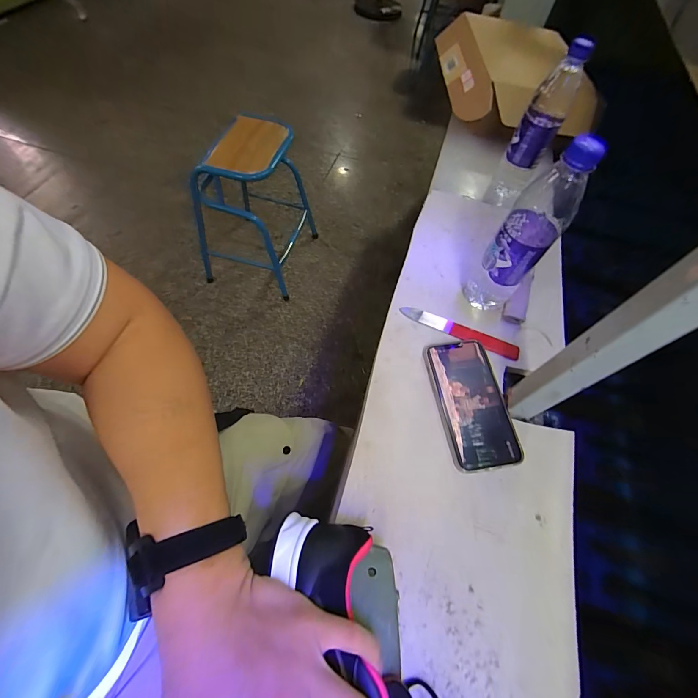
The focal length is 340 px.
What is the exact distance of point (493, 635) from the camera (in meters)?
0.317

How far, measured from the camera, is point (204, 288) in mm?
1357

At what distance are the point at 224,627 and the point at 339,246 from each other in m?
1.434

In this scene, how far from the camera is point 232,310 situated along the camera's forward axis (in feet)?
4.398

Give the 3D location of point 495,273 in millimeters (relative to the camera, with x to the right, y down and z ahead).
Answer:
(186, -97, 430)

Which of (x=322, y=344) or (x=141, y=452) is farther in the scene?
(x=322, y=344)

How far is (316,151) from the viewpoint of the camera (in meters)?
1.826

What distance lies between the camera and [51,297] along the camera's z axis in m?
0.203

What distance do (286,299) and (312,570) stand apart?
1.173 metres

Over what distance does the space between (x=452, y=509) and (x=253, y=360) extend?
0.993m

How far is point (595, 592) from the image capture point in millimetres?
409

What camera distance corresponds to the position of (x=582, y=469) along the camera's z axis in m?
0.471

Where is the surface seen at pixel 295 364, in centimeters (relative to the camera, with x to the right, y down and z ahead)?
(-19.7, 5.8, 123.5)

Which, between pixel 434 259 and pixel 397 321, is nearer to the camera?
pixel 397 321

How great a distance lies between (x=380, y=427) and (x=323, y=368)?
33.17 inches

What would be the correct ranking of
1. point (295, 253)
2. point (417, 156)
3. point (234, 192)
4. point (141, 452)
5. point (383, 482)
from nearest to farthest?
1. point (141, 452)
2. point (383, 482)
3. point (295, 253)
4. point (234, 192)
5. point (417, 156)

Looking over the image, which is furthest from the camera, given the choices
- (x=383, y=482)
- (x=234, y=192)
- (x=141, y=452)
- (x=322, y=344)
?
(x=234, y=192)

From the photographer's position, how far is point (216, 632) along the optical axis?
0.219 m

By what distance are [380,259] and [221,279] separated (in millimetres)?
670

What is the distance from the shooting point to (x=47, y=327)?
0.211 metres

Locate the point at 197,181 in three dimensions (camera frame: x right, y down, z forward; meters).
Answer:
(-0.473, -0.521, 1.053)

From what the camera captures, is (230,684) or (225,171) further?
(225,171)
